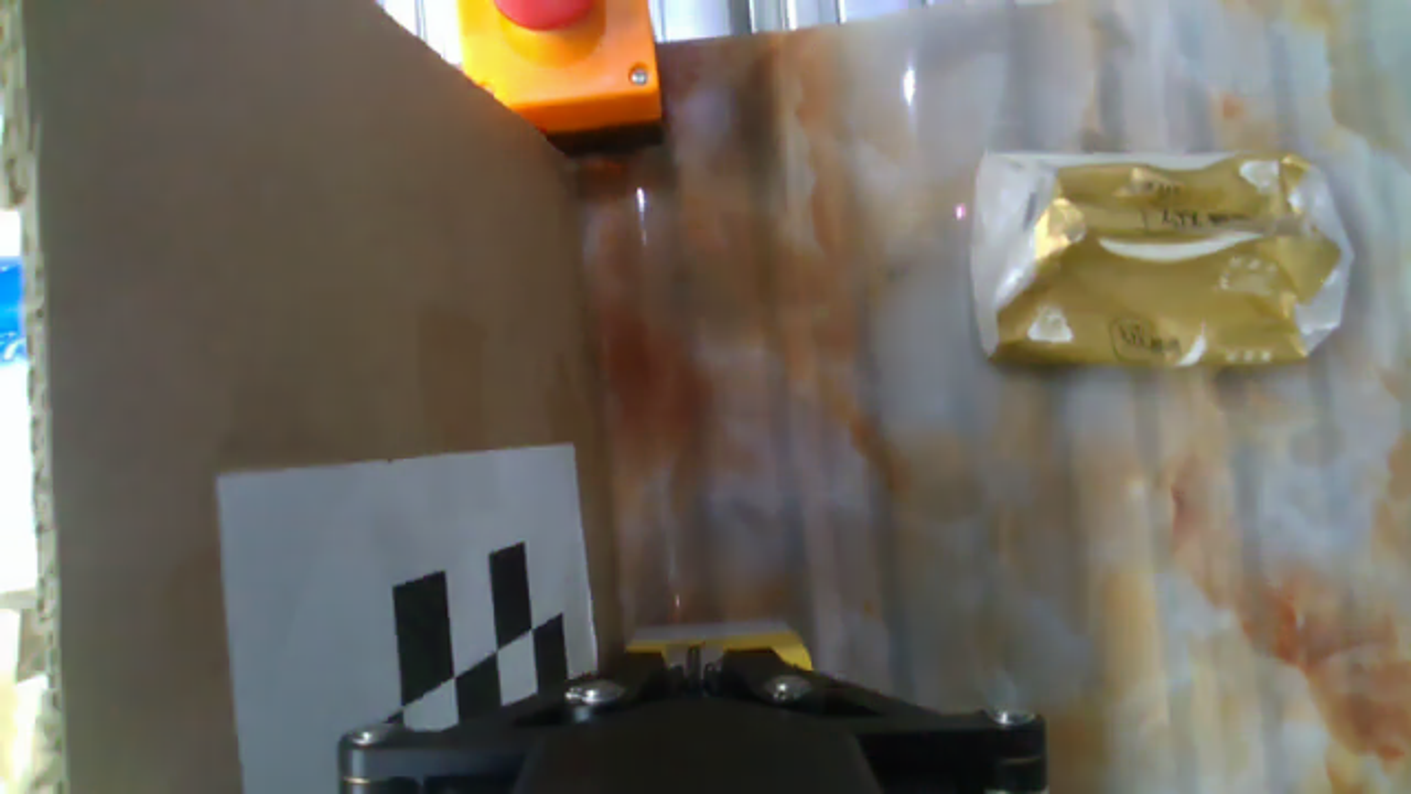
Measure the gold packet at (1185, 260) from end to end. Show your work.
Actual size ≈ 15.1 cm
Endpoints: (973, 260), (1350, 260)
Size in the image = 1350 − 973 = 377 px
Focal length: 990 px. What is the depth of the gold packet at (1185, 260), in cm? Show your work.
Distance from the camera = focal length × actual size / size in the image = 990 × 15.1 / 377 = 39.7 cm
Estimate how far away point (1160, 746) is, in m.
0.433
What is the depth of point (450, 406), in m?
0.284
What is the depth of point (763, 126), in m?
0.437
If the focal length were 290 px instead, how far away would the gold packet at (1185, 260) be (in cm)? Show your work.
Distance from the camera = focal length × actual size / size in the image = 290 × 15.1 / 377 = 11.6 cm
